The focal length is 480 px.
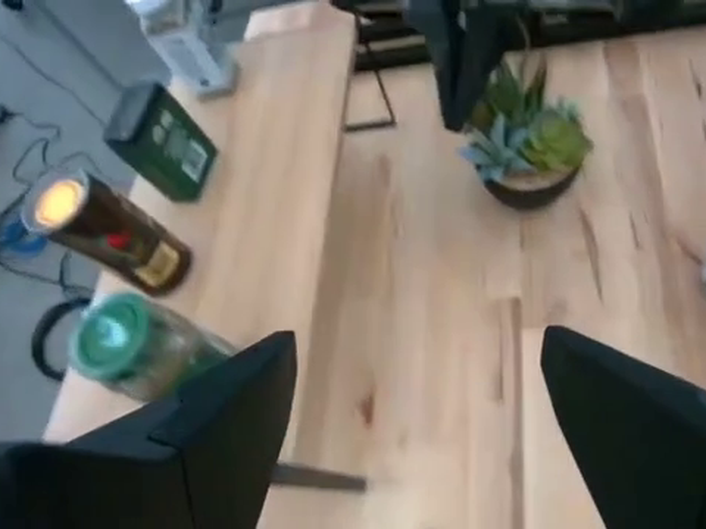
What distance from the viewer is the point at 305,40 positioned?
1.517 ft

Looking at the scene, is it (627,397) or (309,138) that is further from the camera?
(309,138)

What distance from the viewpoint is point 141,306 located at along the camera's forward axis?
238 millimetres

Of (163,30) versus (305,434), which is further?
(305,434)

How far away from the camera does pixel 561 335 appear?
9.7 cm

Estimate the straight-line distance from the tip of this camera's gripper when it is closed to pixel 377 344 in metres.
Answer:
0.357

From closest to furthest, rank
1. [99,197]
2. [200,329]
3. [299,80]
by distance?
[200,329]
[99,197]
[299,80]

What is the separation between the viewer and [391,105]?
59.5cm

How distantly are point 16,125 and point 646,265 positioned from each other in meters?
2.680

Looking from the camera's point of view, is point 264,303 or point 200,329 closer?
point 200,329

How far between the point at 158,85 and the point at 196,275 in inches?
5.69

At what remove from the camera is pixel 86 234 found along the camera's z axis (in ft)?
0.984

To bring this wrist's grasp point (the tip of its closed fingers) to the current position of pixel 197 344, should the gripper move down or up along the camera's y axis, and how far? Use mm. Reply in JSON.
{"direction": "down", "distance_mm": 23}

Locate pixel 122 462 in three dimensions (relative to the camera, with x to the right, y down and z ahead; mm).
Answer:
(-23, 20, 48)

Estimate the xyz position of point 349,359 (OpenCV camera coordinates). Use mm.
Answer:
(-3, 92, 463)

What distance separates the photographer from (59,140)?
212.8cm

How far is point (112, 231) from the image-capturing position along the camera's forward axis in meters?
0.311

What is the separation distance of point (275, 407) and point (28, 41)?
325.7 cm

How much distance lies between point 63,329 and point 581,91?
1.691 meters

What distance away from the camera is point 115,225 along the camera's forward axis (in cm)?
31.2

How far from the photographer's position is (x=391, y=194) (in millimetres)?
534

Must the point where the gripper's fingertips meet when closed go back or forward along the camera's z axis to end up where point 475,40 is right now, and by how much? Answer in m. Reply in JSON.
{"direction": "forward", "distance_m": 0.185}

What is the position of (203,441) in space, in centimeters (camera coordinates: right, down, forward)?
(-2.0, 2.3, 6.4)

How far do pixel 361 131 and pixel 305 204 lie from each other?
0.252 m

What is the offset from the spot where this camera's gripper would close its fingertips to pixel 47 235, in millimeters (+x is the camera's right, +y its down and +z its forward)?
(-200, -37, 187)

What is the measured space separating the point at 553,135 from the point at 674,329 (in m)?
0.195

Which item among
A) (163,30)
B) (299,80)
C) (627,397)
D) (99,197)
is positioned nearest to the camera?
(627,397)
